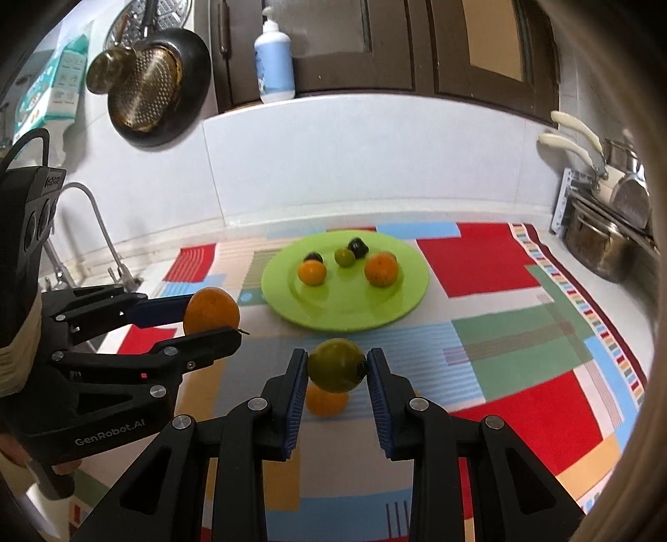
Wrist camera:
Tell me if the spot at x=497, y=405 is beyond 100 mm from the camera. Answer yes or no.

Yes

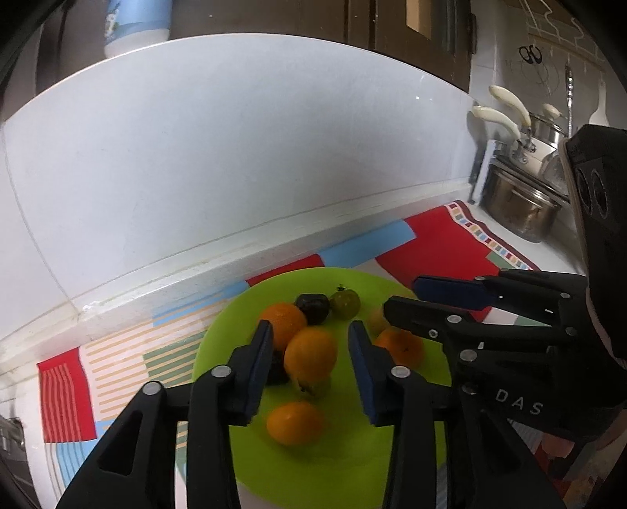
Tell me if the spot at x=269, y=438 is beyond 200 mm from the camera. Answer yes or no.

No

